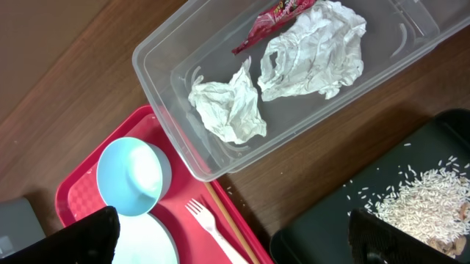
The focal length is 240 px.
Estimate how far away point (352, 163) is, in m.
0.306
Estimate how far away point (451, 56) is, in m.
0.275
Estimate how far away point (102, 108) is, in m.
0.429
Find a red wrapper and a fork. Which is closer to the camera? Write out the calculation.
Red wrapper: pixel (272, 19), depth ≈ 31.8 cm
Fork: pixel (200, 212), depth ≈ 36.0 cm
Compare the depths: 31.8 < 36.0
Closer: red wrapper
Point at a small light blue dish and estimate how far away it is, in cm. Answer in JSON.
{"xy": [134, 169], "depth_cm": 39.9}
